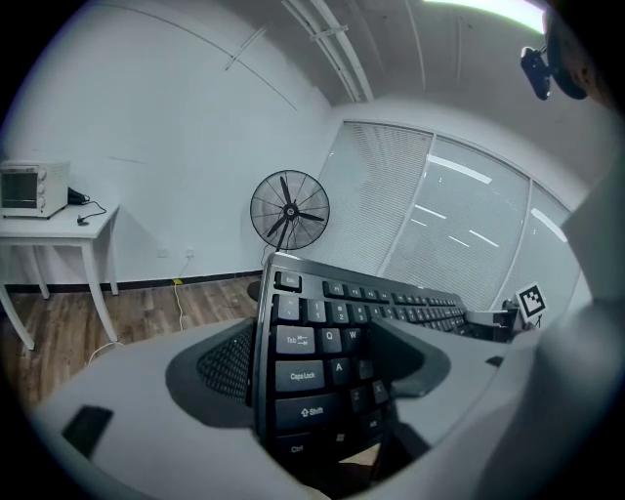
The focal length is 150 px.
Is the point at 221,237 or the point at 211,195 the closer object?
the point at 211,195

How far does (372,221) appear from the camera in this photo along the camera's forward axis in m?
1.184

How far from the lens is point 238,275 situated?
1553 mm

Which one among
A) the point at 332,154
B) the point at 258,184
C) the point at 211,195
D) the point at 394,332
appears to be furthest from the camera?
the point at 332,154

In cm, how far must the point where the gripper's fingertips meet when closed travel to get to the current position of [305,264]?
4.5

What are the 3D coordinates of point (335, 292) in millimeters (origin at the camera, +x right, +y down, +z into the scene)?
(15, 31, 104)

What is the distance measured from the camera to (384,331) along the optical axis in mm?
73

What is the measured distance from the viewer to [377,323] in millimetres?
82

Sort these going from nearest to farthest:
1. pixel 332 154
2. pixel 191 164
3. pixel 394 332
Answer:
pixel 394 332, pixel 191 164, pixel 332 154

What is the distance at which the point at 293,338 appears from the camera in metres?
0.077

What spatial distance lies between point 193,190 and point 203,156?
0.271m

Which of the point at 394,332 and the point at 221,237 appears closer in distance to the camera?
the point at 394,332

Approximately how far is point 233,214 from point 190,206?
371 millimetres

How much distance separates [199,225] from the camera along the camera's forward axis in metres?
1.057

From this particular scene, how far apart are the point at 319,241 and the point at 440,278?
1103 millimetres

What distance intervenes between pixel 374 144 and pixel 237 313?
6.478 feet

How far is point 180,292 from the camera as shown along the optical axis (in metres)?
1.069

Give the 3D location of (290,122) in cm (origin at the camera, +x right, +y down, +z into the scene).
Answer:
(-21.6, -114.6, 107.7)

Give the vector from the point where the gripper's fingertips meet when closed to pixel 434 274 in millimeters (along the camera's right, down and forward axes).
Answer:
(858, 132, 780)

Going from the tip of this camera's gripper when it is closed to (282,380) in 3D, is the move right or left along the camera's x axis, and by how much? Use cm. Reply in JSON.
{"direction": "left", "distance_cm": 2.4}

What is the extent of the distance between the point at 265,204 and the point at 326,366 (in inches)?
51.15

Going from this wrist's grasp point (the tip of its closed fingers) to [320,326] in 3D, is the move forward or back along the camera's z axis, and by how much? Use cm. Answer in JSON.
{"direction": "back", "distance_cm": 2.0}

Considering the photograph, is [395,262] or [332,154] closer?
[395,262]

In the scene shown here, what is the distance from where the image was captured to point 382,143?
3.612ft

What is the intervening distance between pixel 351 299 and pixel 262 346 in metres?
0.069

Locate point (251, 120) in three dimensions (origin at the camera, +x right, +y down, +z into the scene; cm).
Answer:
(-49.3, -101.0, 88.1)

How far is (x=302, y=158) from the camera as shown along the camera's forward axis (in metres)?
1.329
